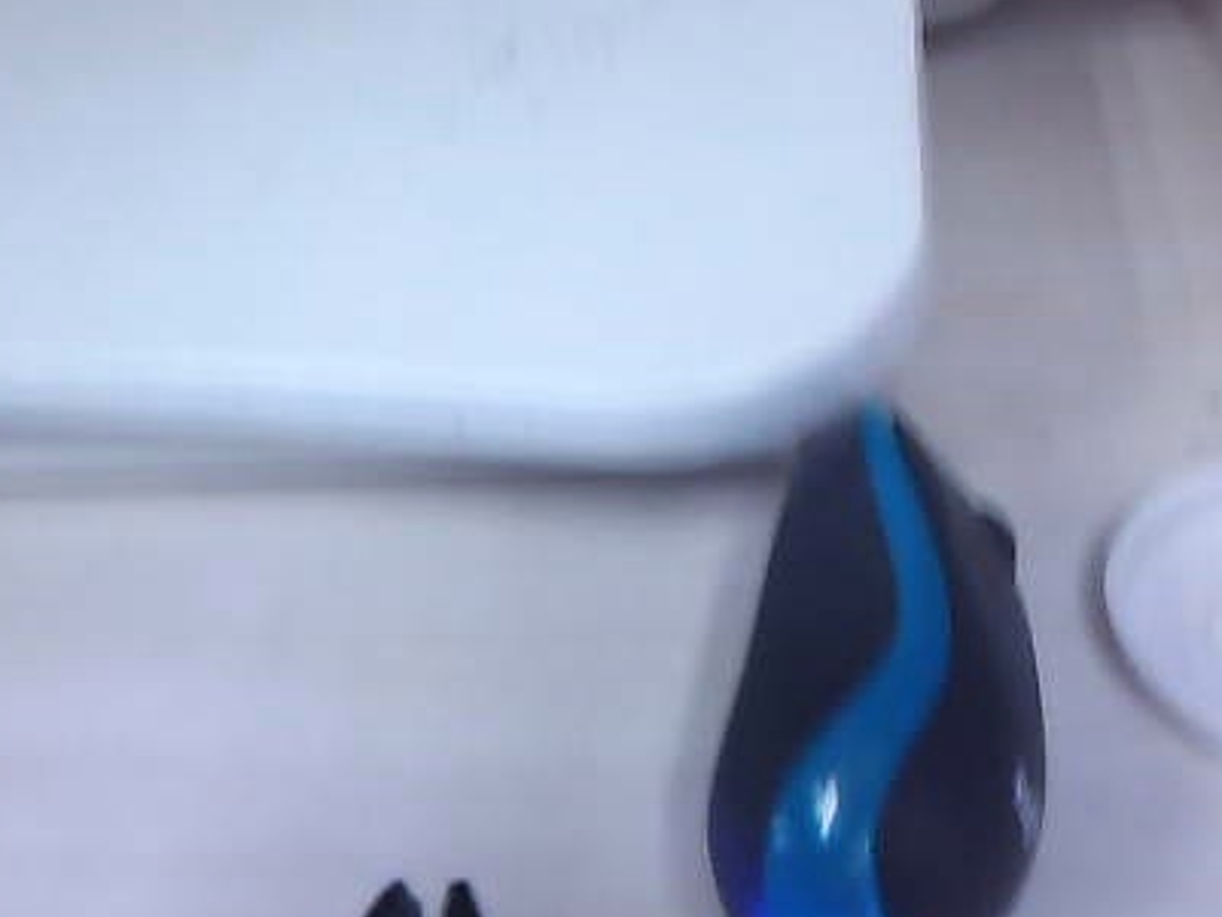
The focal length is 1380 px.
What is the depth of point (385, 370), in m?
0.26
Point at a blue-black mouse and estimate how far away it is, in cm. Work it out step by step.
Location: (876, 790)
Edges: (737, 685), (1045, 763)
Size in the image = sqrt((1045 - 737)^2 + (763 - 685)^2) = 318 px
Real size ≈ 4.5 cm
Distance from the camera = focal length * real size / size in the image = 1380 * 4.5 / 318 = 19.5 cm
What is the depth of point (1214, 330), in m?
0.30
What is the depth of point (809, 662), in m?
0.20
